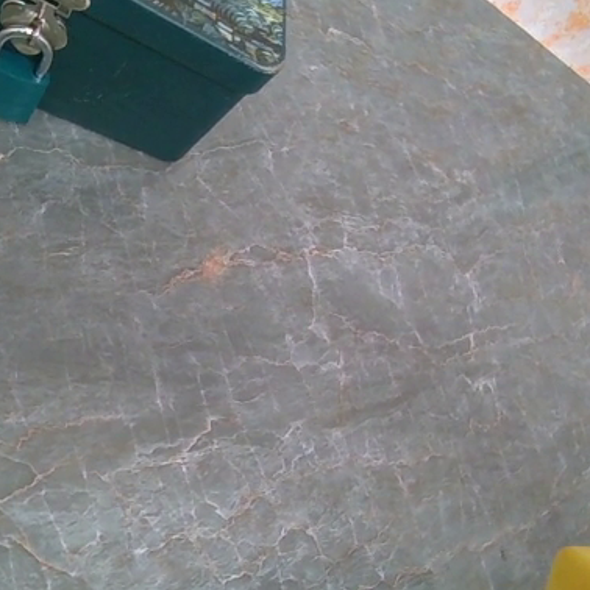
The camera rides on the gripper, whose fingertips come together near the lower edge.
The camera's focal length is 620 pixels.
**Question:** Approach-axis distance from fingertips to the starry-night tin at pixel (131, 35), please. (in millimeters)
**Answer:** It's 169 millimetres.

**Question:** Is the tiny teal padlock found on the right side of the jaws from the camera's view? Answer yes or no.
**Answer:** No.

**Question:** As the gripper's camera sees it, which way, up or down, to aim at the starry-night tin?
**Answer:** Up.

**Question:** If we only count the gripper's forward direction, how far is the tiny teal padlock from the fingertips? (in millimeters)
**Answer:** About 175 millimetres along the axis.

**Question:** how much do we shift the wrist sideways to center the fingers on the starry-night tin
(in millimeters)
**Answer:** Best guess: 39 millimetres to the left.

